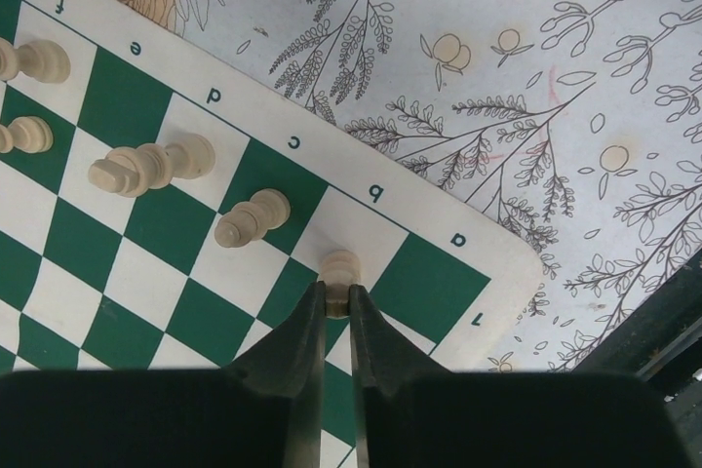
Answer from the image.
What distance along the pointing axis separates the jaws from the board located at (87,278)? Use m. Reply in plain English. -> The along-axis distance from the fingertips to the board located at (87,278) works out to 0.037 m.
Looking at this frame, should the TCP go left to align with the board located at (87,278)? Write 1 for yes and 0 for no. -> 1
